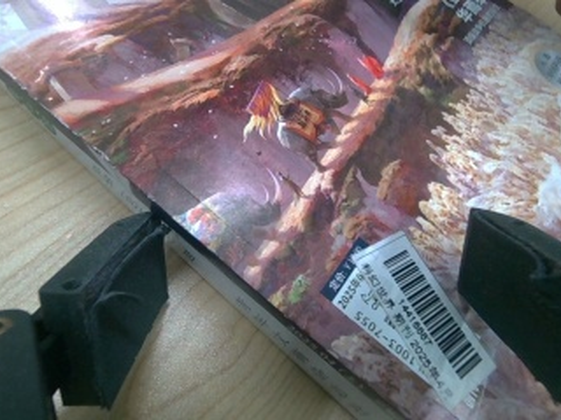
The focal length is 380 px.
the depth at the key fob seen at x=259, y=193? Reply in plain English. I'd need a view that shows the key fob, and this one doesn't.
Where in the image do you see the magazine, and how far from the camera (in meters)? x=295, y=132, 0.101 m
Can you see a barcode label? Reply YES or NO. YES
